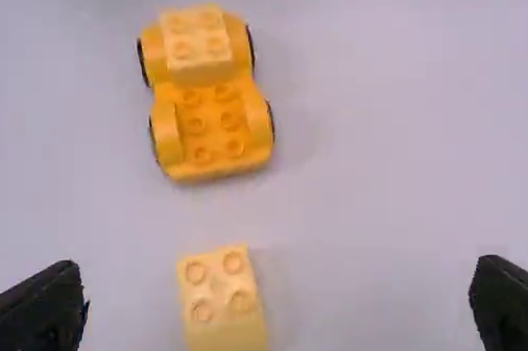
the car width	0.052 metres
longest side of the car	0.088 metres
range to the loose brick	0.168 metres
